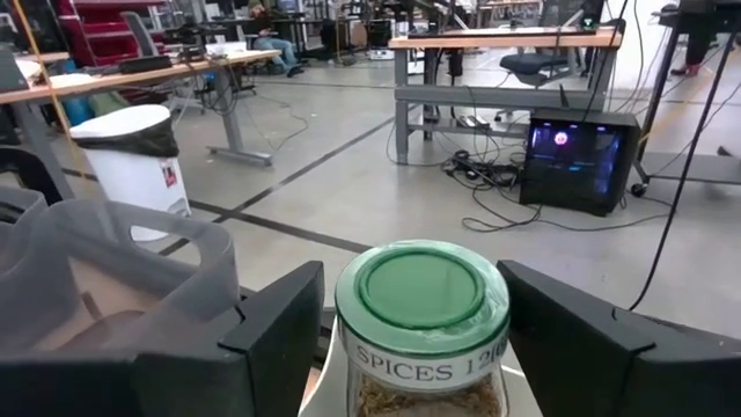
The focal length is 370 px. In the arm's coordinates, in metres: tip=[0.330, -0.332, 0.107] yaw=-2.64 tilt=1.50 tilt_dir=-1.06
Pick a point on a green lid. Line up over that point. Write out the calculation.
Green lid: at (422, 304)
Spot straight below the gripper: (408, 273)
Gap right in the picture ~ 0.002 m
Gap up in the picture ~ -0.022 m
Picture right, in the arm's axes = (cos(yaw), sin(yaw)) = (cos(-2.64), sin(-2.64)) = (-0.877, -0.481)
Picture up, in the arm's axes = (-sin(yaw), cos(yaw)) = (0.481, -0.877)
Move = gap right * picture right + gap up * picture up = 0.002 * (-0.877, -0.481) + (-0.022) * (0.481, -0.877) = (-0.012, 0.018) m
New position = tip + move = (0.330, -0.332) + (-0.012, 0.018) = (0.318, -0.314) m
Distance to move = sqrt((-0.012)**2 + 0.018**2) = 0.022 m
Lined up before moving (within 0.02 m)? 0.022 >= 0.02, so no
